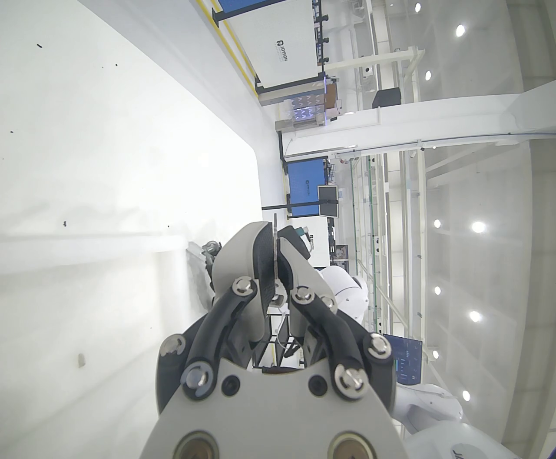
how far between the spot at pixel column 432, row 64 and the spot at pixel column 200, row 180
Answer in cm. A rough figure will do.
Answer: 592 cm
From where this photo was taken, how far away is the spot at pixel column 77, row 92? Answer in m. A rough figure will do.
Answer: 0.19 m
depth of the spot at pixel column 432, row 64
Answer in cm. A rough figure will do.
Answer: 387 cm
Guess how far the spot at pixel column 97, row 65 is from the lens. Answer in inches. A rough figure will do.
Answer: 8 in
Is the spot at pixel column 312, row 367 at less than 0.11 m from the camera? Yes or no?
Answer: Yes
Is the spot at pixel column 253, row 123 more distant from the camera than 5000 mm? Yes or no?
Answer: No
